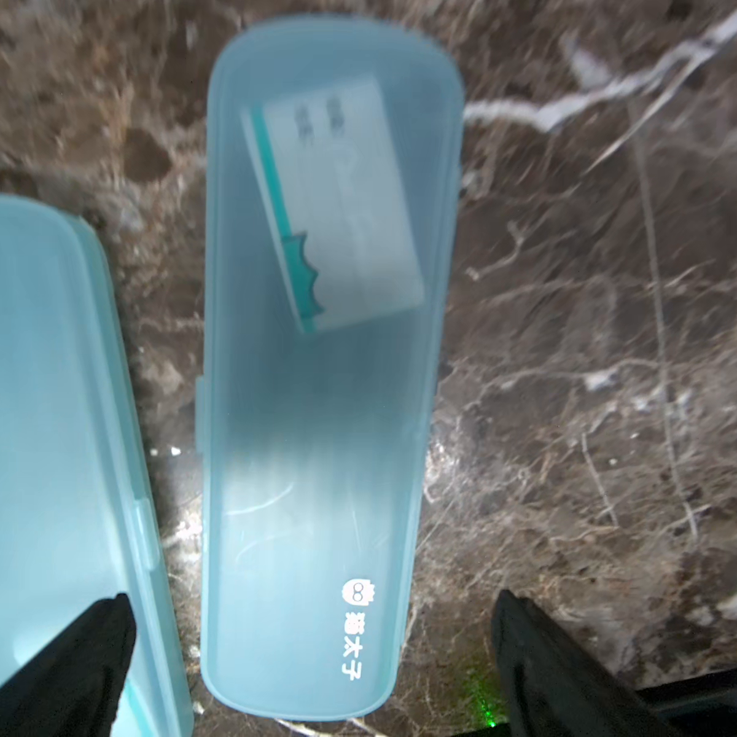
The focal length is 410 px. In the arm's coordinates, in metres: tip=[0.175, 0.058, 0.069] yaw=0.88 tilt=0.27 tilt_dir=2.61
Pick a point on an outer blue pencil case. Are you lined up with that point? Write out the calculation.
Outer blue pencil case: pixel (323, 414)
Going straight down, the gripper lands at: (316, 494)
Offset right in the picture ≈ 0.002 m
Offset up in the picture ≈ 0.028 m
Picture right, in the arm's axes = (cos(yaw), sin(yaw)) = (cos(0.88), sin(0.88)) = (0.637, 0.771)
Picture up, in the arm's axes = (-sin(yaw), cos(yaw)) = (-0.771, 0.637)
Move = offset right · picture right + offset up · picture up = 0.002 · (0.637, 0.771) + 0.028 · (-0.771, 0.637) = (-0.020, 0.019) m
New position = tip + move = (0.175, 0.058) + (-0.020, 0.019) = (0.155, 0.077) m
Length of the move = √((-0.020)² + 0.019²) = 0.028 m
Lined up (within 0.02 m)? 0.028 ≥ 0.02, so no
